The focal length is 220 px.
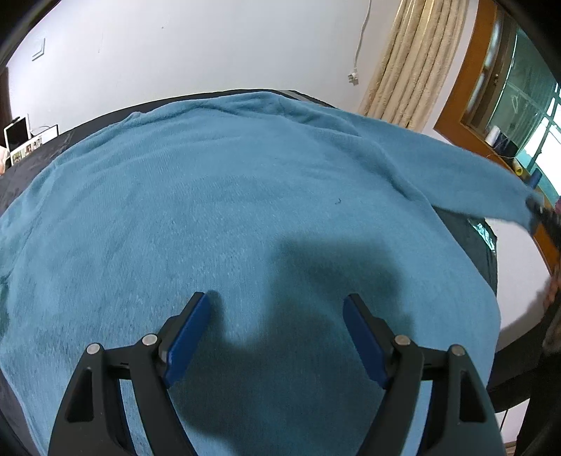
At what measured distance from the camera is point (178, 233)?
134 millimetres

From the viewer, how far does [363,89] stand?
3.095ft

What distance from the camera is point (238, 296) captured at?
0.117 metres

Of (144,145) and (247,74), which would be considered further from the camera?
(247,74)

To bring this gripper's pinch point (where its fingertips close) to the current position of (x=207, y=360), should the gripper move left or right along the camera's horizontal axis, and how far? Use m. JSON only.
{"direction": "left", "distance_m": 0.035}

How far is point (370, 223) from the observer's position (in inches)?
7.11

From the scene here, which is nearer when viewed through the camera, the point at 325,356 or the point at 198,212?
the point at 325,356

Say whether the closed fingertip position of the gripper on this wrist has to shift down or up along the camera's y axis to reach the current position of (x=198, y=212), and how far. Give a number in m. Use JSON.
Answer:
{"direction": "up", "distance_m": 0.053}

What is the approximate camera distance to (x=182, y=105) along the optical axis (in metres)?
0.265

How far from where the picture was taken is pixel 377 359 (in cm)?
6.5

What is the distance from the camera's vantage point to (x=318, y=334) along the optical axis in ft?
0.366

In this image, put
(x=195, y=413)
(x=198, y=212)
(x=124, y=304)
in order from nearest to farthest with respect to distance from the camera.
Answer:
(x=195, y=413) < (x=124, y=304) < (x=198, y=212)

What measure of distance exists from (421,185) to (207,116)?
1.033 feet

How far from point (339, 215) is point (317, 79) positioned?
3.339 ft

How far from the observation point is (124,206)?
135mm

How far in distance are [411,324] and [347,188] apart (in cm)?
14.1

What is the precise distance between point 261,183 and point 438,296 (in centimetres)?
18.7

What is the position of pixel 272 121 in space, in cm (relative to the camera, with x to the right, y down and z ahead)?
(-0.7, -16.2, 27.0)

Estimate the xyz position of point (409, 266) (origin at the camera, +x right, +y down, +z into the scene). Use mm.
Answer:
(112, 25, 157)

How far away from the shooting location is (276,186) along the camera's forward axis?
184 mm

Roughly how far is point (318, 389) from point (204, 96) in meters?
0.476

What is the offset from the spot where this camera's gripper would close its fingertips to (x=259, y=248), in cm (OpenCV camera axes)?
(-1.1, -2.8, 1.0)

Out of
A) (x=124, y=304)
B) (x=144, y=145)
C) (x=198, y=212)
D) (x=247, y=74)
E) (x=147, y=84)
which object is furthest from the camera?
(x=247, y=74)

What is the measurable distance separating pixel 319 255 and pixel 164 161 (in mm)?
163

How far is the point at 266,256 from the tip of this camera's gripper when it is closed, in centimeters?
2.5

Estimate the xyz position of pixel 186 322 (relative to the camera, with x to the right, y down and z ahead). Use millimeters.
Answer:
(-38, 36, 80)

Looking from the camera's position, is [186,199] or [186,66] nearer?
[186,199]
